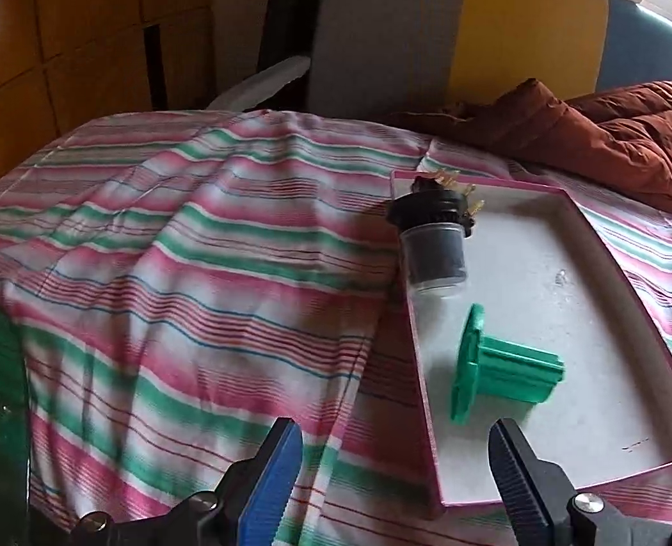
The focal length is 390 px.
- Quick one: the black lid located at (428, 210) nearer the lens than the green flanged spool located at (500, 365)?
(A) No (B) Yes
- (A) No
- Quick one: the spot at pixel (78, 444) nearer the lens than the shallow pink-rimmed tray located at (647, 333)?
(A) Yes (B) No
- (A) Yes
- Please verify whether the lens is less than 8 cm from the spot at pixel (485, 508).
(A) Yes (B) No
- (B) No
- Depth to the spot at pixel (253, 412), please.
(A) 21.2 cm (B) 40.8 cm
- (A) 21.2 cm
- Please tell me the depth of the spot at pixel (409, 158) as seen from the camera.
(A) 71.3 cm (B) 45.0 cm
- (B) 45.0 cm
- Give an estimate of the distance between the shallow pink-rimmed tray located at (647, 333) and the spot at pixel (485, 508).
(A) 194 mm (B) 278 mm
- (A) 194 mm
